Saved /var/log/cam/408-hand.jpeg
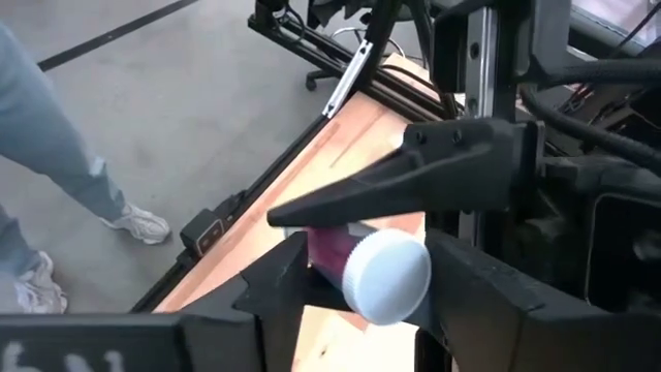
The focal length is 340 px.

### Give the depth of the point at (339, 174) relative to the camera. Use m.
0.564

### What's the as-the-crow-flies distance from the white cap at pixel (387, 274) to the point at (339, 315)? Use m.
0.377

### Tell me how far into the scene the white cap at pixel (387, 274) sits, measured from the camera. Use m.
0.093

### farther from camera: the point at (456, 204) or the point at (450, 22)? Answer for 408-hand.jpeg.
point at (450, 22)

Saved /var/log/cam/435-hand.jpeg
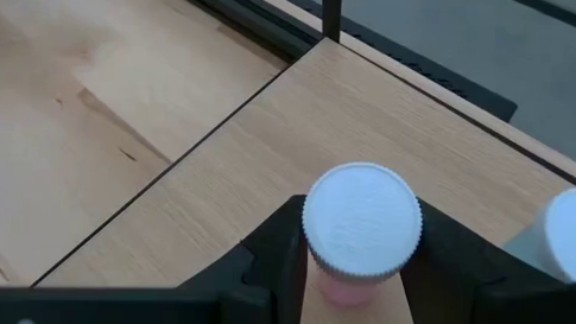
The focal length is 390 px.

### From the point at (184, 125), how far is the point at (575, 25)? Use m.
1.680

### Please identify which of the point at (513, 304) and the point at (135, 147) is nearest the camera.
point at (513, 304)

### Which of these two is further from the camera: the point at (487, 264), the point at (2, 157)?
point at (2, 157)

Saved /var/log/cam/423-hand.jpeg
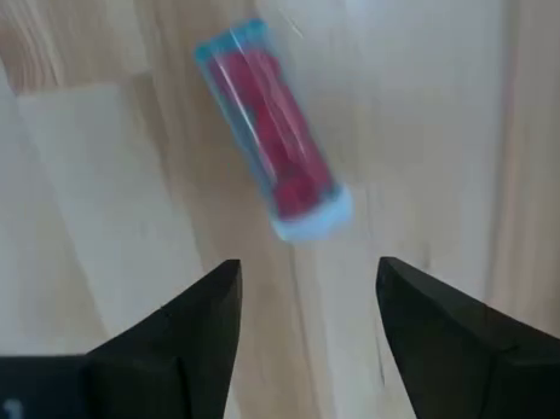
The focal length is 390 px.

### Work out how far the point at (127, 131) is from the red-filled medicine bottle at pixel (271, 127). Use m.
0.047

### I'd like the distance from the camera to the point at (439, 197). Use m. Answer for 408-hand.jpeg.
0.115

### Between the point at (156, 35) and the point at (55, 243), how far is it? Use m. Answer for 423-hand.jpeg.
0.082

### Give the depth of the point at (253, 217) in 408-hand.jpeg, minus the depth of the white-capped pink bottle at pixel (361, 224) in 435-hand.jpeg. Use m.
0.405

